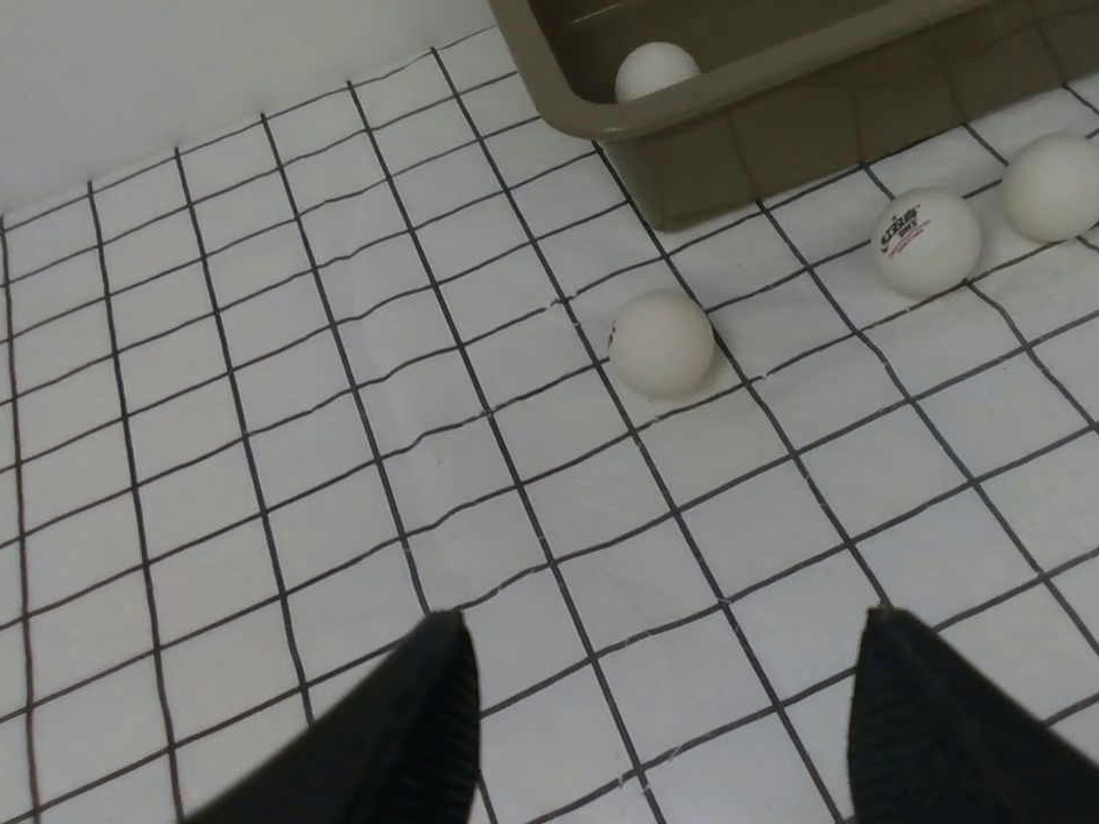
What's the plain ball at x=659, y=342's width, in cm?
4.0
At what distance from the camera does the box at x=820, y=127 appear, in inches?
16.3
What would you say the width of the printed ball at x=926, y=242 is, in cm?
3.9
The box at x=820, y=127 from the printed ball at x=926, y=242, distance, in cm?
7.1
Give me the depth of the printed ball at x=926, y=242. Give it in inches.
14.9
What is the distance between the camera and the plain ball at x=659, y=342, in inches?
14.8
